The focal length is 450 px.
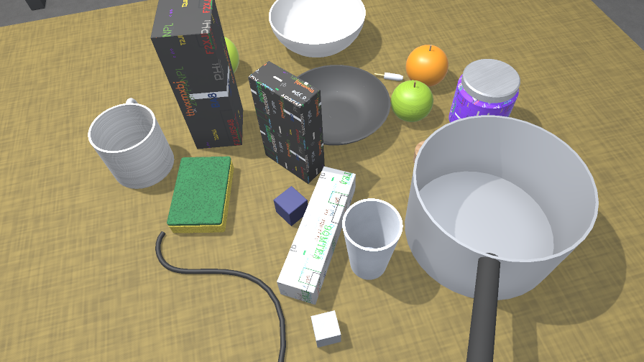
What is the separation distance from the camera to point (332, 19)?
33.75 inches

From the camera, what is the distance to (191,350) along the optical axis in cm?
52.9

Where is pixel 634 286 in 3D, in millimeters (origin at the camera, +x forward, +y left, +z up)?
(551, -380, -129)

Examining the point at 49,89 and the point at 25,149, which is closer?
the point at 25,149

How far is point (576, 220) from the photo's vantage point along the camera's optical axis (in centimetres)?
53.0

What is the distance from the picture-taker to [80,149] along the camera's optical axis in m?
0.714

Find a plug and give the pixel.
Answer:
(390, 76)

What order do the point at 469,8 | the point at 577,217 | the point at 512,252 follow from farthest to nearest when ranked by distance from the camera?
the point at 469,8
the point at 512,252
the point at 577,217

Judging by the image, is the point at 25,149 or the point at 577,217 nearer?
the point at 577,217

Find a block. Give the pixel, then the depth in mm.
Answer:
[325, 329], 509 mm

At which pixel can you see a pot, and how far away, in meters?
(496, 211), 0.615 meters

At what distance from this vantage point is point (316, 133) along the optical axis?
0.595 meters

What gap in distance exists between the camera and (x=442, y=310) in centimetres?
54.4

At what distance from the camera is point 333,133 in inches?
27.81

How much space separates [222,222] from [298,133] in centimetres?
15.7

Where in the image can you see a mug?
(126, 133)

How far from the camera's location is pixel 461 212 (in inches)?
24.26

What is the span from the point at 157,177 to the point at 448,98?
1.562ft

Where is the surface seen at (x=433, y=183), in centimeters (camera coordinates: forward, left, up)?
(64.5, -15.9, -0.4)

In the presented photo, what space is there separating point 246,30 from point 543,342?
71.1 cm

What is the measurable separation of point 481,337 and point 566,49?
62.2 centimetres
